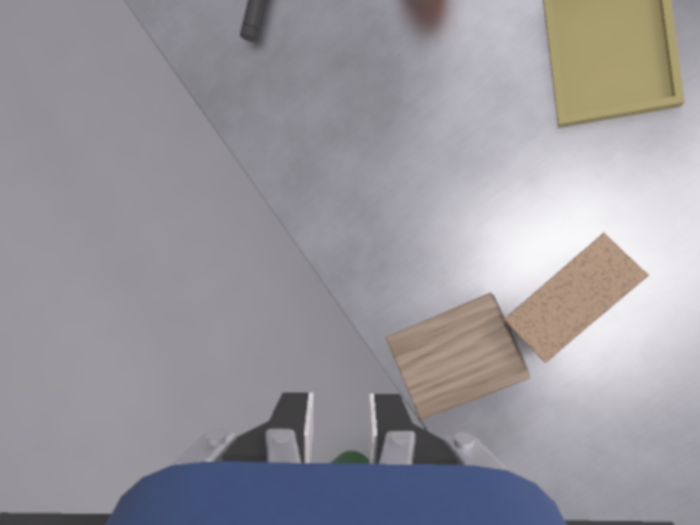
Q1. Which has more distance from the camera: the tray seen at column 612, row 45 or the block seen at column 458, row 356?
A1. tray

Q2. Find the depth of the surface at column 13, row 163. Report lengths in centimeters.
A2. 142.0

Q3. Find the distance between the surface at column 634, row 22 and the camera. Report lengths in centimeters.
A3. 41.4

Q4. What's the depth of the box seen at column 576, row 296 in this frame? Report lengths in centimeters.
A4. 32.7

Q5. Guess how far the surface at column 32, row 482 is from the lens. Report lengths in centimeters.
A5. 132.4

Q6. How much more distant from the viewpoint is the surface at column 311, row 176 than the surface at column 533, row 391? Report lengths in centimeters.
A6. 6.8

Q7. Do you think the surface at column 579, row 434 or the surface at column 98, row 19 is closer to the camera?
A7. surface at column 579, row 434

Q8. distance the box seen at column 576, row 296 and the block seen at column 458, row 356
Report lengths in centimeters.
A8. 8.4

